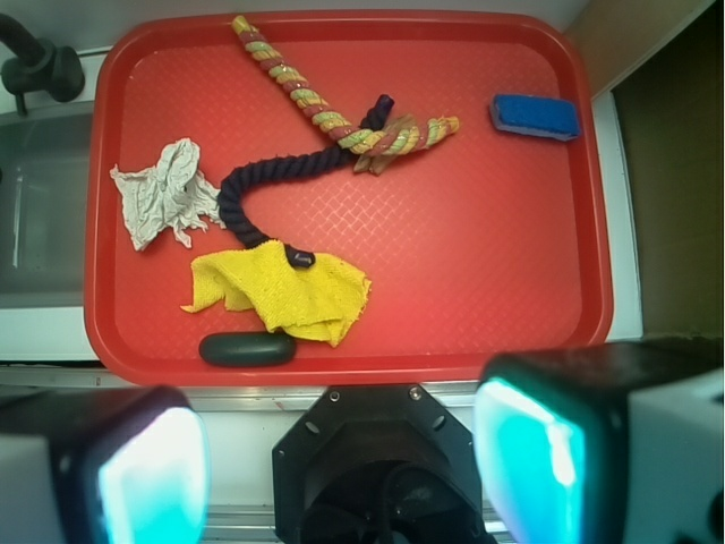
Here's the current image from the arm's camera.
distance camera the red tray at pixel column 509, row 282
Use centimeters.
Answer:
28.1 centimeters
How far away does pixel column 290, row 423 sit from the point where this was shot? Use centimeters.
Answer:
27.5 centimeters
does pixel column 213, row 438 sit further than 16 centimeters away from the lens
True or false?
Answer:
true
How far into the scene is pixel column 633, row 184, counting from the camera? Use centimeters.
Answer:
28.8 centimeters
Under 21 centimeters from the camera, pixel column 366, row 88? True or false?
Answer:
false
